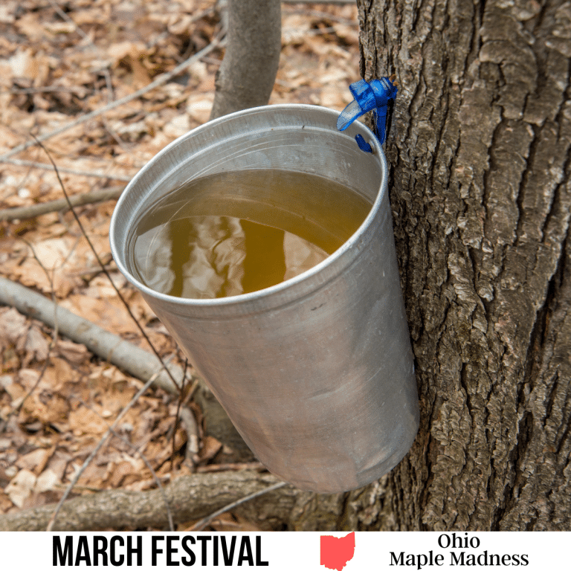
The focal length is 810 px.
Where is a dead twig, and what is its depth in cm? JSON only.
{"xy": [108, 276], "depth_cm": 106.1}
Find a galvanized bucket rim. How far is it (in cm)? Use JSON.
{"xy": [283, 284], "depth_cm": 61.4}
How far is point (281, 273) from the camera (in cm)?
72.3
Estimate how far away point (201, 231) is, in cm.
78.6
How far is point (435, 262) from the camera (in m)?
0.736
